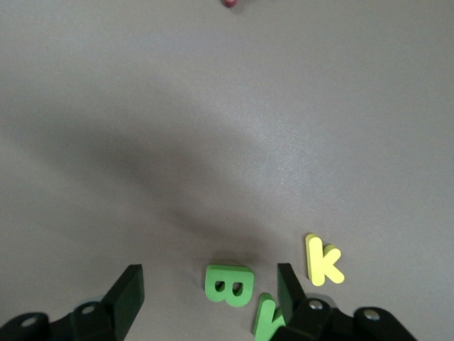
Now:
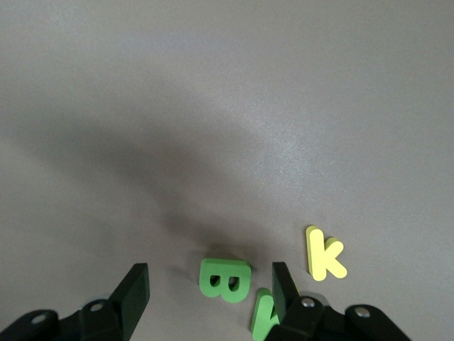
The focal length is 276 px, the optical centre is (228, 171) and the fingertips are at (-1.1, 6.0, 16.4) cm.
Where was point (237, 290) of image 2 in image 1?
[240, 295]
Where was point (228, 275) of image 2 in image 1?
[232, 281]
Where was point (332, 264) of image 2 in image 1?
[330, 270]
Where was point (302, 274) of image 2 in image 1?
[302, 279]
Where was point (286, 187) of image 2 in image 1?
[286, 198]
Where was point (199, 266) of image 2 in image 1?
[204, 272]
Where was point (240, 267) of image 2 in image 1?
[244, 273]
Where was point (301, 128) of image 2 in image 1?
[301, 142]
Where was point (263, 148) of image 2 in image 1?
[265, 161]
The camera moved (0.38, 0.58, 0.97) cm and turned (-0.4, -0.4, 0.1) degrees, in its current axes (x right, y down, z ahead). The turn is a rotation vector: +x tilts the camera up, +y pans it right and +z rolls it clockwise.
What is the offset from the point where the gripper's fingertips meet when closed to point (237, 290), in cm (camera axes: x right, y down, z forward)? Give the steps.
Same point in image 1: (240, 295)
Lens distortion: small
With the camera's turn undone = (240, 295) rotated by (0.4, 0.4, -0.1) degrees = (242, 293)
Disparity in x = 242 - 237 = 5 px, too small to triangulate
Depth ≈ 16.8 cm
Right of the camera = (x - centre x) · depth / focal length = (237 - 228) · 16.8 / 276 = 0.5 cm
Down from the camera = (y - centre y) · depth / focal length = (290 - 171) · 16.8 / 276 = 7.2 cm
Offset = (right, down, depth) - fingertips = (0.5, 7.2, 16.8) - (-1.1, 6.0, 16.4) = (1.6, 1.2, 0.4) cm
Would the fingertips close on that exact spot? maybe
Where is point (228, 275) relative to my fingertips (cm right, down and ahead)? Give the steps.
Same point in image 1: (232, 281)
Lens distortion: small
With the camera's turn undone = (232, 281) rotated by (0.4, 0.4, -0.1) degrees = (234, 279)
Disparity in x = 234 - 228 = 6 px, too small to triangulate
Depth ≈ 16.6 cm
Right of the camera = (x - centre x) · depth / focal length = (228 - 228) · 16.6 / 276 = 0.0 cm
Down from the camera = (y - centre y) · depth / focal length = (275 - 171) · 16.6 / 276 = 6.3 cm
Offset = (right, down, depth) - fingertips = (0.0, 6.3, 16.6) - (-1.1, 6.0, 16.4) = (1.1, 0.3, 0.2) cm
Would the fingertips close on that exact spot? yes
